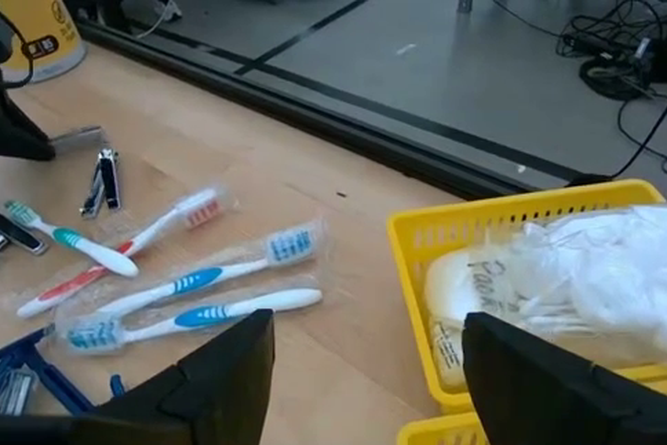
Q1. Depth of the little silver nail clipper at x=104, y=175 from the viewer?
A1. 389 mm

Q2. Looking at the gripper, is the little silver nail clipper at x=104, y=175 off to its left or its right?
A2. Left

